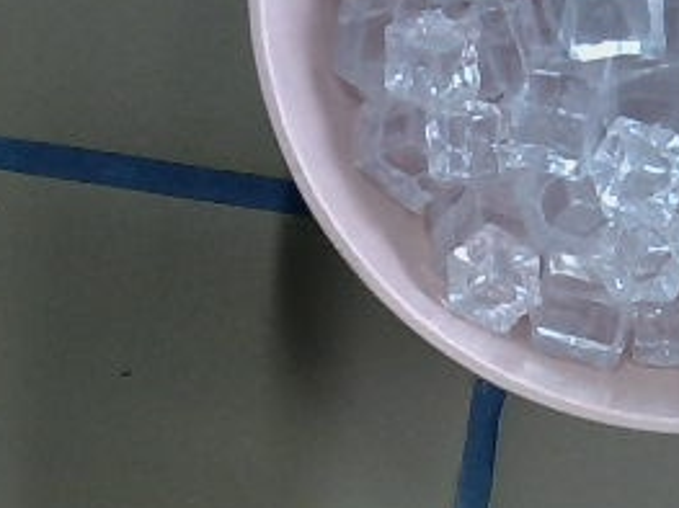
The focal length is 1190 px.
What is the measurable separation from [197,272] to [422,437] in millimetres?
86

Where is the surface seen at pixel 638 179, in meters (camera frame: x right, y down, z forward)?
(0.076, -0.019, 0.300)

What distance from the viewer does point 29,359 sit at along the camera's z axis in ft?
1.225

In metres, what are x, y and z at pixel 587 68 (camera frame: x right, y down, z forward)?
(0.062, -0.047, 0.302)

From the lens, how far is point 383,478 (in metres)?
0.362

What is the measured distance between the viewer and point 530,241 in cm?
30.6

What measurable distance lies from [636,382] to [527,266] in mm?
41

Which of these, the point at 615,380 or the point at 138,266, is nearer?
the point at 615,380

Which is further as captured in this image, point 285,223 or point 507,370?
point 285,223

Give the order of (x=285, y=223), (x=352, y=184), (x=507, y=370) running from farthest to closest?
1. (x=285, y=223)
2. (x=352, y=184)
3. (x=507, y=370)

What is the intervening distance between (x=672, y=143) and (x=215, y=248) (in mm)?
144

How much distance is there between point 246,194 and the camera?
0.372 meters

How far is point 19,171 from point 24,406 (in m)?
0.072

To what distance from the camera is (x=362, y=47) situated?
0.314 m

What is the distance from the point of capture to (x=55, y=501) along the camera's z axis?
1.212 ft

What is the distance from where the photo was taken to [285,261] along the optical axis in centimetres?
36.9

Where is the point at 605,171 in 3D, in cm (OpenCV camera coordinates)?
(6.7, -2.1, 30.1)

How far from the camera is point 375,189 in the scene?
315 millimetres

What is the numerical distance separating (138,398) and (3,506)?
54 millimetres

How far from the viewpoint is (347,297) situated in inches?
14.47

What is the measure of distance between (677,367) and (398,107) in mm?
99

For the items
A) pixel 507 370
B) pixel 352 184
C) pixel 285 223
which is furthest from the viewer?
pixel 285 223

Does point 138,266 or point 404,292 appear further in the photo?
point 138,266
